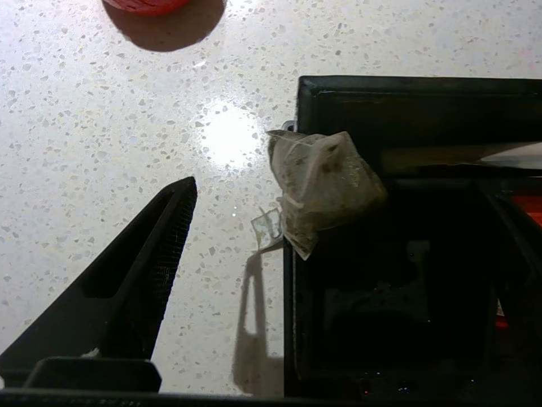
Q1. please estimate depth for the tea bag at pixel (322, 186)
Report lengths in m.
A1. I'd estimate 0.108 m.

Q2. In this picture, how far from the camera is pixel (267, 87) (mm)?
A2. That's 214 mm.

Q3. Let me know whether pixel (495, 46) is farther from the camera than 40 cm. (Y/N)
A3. N

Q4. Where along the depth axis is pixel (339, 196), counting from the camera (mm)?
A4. That's 111 mm.

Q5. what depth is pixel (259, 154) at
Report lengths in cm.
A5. Maybe 21.2 cm.

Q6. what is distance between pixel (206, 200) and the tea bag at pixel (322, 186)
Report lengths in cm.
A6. They're about 11.4 cm apart.

